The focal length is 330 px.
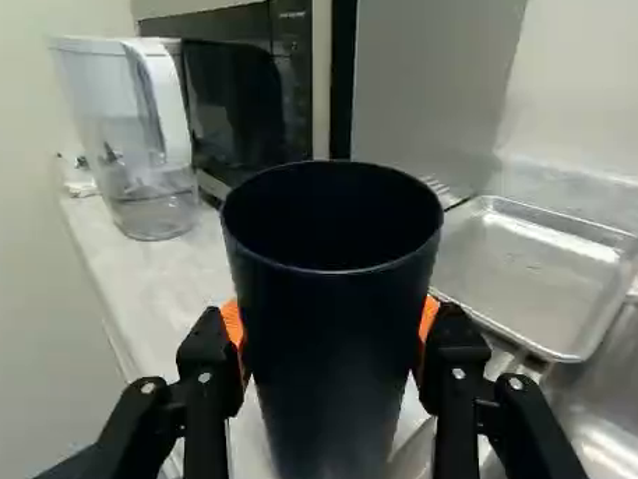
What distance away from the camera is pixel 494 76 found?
1.537 feet

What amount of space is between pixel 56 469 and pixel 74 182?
0.922 metres

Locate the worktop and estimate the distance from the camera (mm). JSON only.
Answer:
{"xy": [147, 279], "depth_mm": 435}

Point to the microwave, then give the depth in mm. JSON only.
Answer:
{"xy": [436, 56], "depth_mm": 361}

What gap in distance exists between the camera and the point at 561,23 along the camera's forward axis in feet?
1.550

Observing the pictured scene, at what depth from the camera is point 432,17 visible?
0.332 m

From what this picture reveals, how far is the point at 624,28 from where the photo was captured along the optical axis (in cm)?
42.3

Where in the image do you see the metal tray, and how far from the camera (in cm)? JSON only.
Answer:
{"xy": [546, 254], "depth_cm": 45.2}

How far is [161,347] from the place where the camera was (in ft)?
1.113

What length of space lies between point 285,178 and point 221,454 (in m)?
0.098

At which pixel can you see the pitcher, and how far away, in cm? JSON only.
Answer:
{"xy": [147, 169], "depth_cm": 46.6}

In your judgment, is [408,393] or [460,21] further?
[460,21]

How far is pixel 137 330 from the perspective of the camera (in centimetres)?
36.1

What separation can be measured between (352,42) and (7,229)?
2.764 feet

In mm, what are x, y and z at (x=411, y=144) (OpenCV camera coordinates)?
(110, -112, 393)

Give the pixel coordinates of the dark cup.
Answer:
[331, 359]

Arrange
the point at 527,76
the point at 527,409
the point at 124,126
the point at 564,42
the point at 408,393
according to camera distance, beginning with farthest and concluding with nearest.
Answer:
the point at 527,76, the point at 564,42, the point at 124,126, the point at 408,393, the point at 527,409

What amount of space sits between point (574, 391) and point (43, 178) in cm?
102.9

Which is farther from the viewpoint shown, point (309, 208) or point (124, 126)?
point (124, 126)

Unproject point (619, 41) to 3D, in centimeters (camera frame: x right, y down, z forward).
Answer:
(41.2, -27.2, 43.2)

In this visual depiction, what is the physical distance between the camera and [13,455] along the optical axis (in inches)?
36.87

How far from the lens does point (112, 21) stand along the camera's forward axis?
2.274ft
